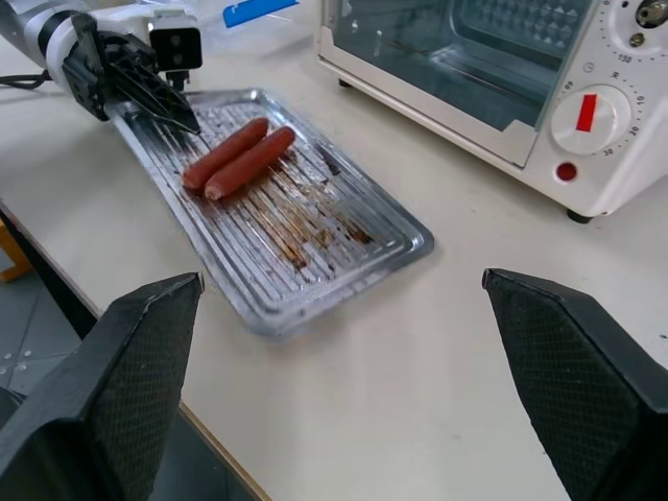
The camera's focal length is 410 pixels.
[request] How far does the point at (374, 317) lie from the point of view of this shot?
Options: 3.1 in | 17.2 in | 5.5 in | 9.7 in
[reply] 9.7 in
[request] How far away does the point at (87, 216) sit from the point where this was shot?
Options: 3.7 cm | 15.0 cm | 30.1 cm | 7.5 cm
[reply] 30.1 cm
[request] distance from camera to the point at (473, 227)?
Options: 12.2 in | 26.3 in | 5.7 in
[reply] 12.2 in
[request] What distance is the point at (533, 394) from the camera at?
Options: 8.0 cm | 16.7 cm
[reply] 8.0 cm
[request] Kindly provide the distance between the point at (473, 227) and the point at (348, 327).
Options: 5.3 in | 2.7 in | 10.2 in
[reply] 5.3 in
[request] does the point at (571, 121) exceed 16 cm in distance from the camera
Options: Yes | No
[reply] Yes
